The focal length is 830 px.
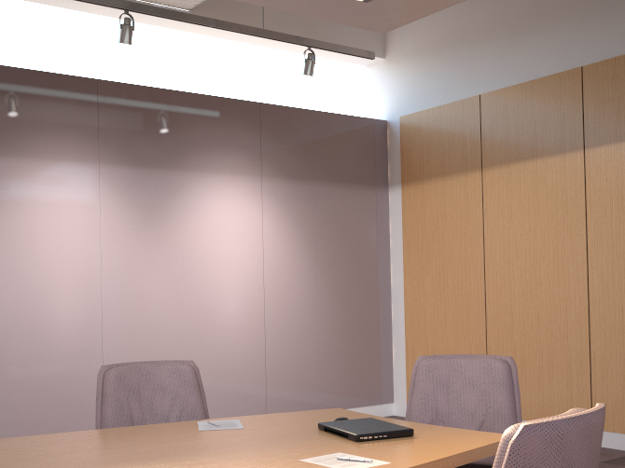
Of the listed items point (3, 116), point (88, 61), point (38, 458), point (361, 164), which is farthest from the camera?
point (361, 164)

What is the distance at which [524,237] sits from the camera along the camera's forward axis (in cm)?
711

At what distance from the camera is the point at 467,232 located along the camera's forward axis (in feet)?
25.1

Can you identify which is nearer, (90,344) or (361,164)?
(90,344)

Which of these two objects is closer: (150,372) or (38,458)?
(38,458)

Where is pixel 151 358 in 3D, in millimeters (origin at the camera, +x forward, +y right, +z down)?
(6859, -1342, 1039)

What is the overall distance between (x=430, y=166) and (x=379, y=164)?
641 mm

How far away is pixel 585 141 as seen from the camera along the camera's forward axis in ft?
21.8

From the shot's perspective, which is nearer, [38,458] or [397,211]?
[38,458]

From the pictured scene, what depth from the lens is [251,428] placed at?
3096 mm

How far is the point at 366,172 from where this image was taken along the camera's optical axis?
8.40 metres

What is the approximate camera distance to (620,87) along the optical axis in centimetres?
642

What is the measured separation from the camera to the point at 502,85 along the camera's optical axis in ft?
24.2

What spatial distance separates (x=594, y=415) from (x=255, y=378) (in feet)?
18.6

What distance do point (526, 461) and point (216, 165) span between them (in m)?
5.81

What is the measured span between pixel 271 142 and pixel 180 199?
1118mm

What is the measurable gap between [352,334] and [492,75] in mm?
2779

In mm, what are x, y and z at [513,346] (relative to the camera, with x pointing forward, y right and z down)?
(7168, 1755, 982)

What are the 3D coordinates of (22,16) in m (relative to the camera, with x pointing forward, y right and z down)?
(6.80, -2.33, -1.75)

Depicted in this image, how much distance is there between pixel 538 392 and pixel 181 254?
326cm

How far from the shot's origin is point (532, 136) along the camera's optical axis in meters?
7.09

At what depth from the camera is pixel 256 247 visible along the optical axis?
24.8 feet

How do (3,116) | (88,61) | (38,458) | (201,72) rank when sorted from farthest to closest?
1. (201,72)
2. (88,61)
3. (3,116)
4. (38,458)
